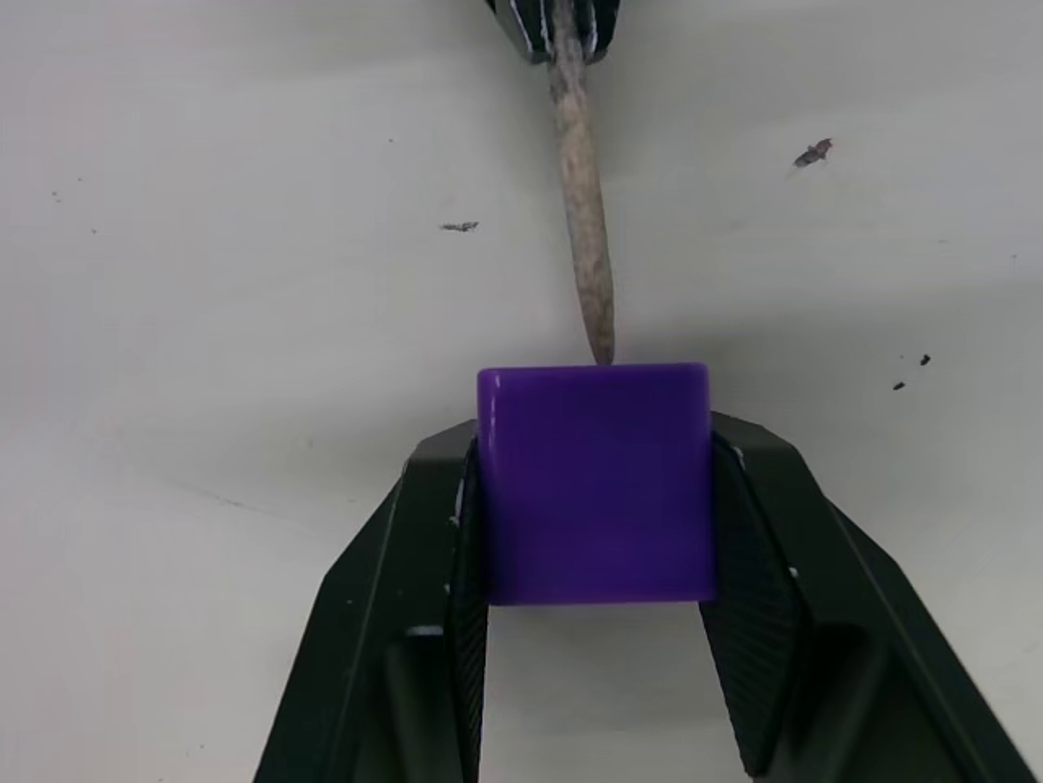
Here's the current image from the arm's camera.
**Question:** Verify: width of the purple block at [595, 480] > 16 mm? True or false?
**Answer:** True

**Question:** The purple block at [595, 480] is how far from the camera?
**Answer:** The z-distance from the camera to the purple block at [595, 480] is 3.0 in.

